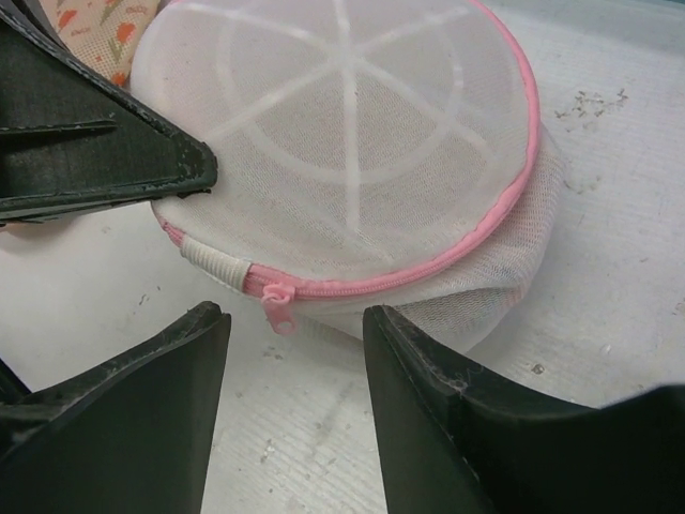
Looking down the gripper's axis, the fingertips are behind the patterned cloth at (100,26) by 36 centimeters.
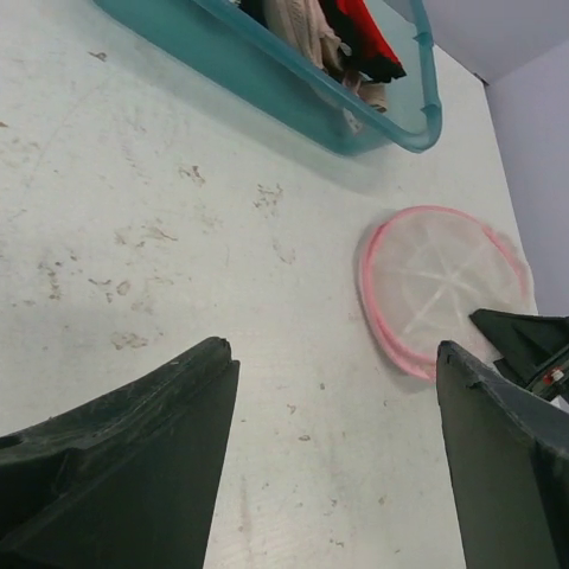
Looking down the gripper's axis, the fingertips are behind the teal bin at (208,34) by 29 centimeters.
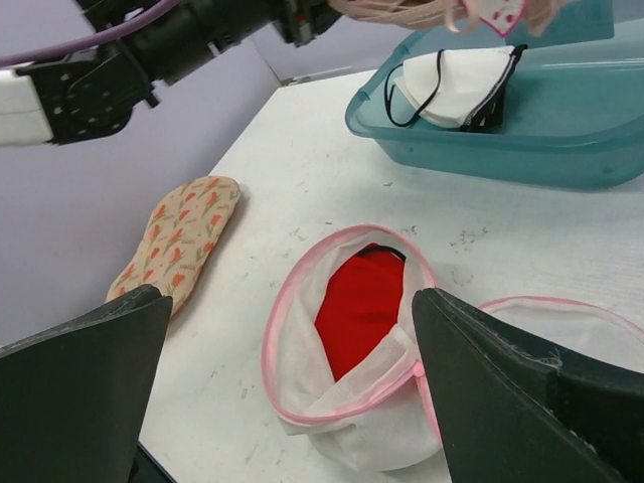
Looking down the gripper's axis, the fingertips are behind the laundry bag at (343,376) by 6 centimeters.
